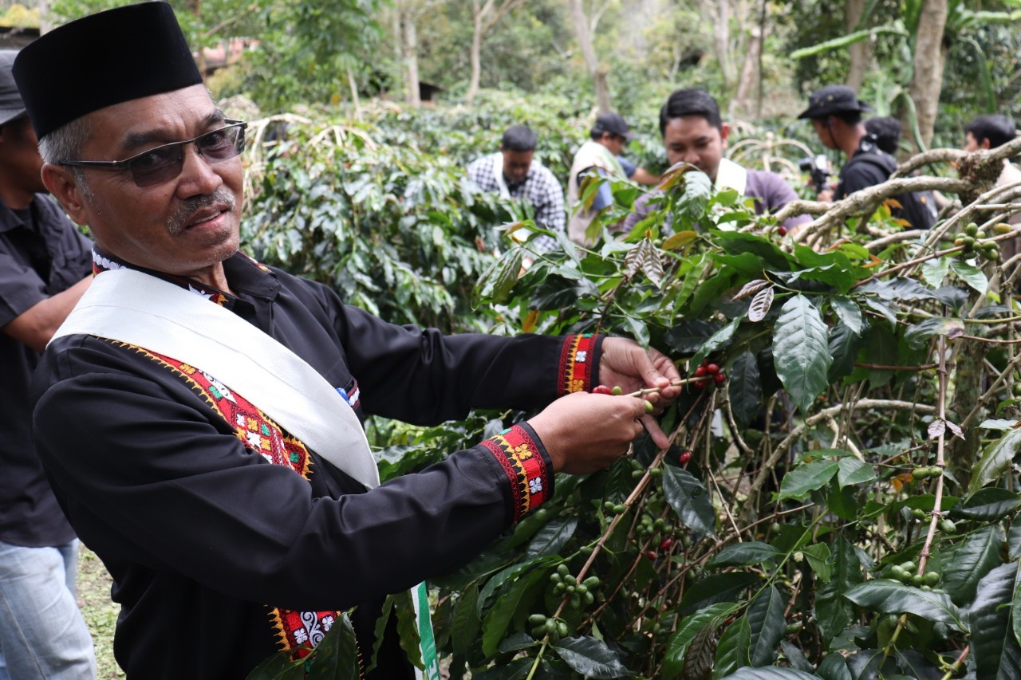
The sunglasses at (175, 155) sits 1.32 m from the camera.
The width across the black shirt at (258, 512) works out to 0.47 m.
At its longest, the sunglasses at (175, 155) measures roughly 0.18 m.
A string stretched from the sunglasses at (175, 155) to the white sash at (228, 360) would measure 0.20 m.
